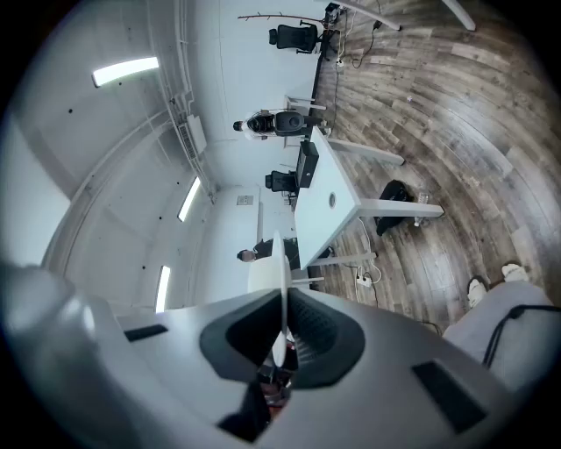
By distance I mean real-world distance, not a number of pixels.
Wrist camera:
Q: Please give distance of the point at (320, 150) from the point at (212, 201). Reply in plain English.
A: Roughly 4.14 metres in a straight line.
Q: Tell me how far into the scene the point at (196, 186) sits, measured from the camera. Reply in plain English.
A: Maybe 2.65 metres.
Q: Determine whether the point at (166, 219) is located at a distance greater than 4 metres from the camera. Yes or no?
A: no
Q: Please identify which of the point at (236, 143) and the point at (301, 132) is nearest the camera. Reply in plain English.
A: The point at (301, 132) is closer.
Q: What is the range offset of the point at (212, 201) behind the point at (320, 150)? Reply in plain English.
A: Roughly 3.32 metres.
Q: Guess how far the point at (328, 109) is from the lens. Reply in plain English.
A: Maybe 1.87 metres.
